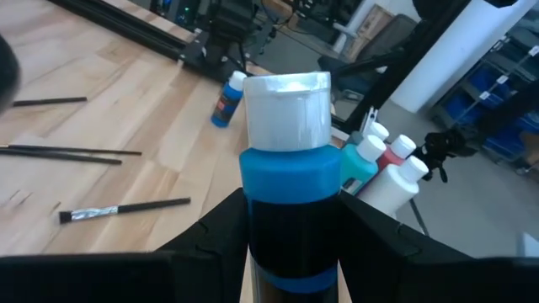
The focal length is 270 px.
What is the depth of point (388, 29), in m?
2.197
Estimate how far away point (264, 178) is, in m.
0.079
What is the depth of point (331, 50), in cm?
410.9
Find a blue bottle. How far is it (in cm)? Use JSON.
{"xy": [290, 160], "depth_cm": 7.9}
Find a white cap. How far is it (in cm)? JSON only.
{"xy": [413, 169], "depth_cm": 33.8}
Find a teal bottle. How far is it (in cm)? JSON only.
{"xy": [362, 155], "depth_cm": 32.4}
